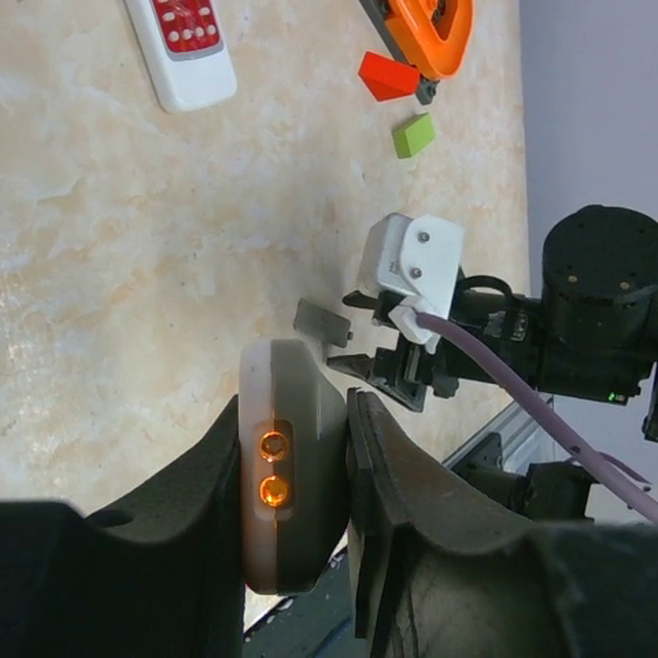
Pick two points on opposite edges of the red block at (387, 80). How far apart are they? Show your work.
True size: about 4.7 cm
Opposite edges: (360, 71), (414, 90)
Size in the image = sqrt((414 - 360)^2 + (90 - 71)^2) = 57 px
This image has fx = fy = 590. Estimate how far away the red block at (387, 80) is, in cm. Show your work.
Depth = focal length * true size / size in the image = 590 * 4.7 / 57 = 48.6 cm
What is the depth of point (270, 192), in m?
0.411
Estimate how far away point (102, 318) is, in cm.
31.6
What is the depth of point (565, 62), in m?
0.763
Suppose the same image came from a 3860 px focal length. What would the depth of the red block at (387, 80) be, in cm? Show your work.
Depth = focal length * true size / size in the image = 3860 * 4.7 / 57 = 318.3 cm
